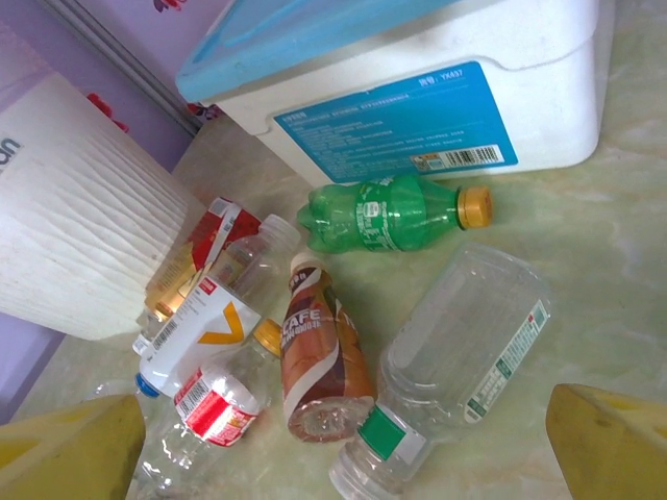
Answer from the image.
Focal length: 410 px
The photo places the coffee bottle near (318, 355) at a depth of 259 millimetres.
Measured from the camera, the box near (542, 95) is 246 millimetres away.
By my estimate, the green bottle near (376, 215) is 306 millimetres from the camera.
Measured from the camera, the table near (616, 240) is 254 millimetres away.
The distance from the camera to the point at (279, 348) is 320 millimetres.
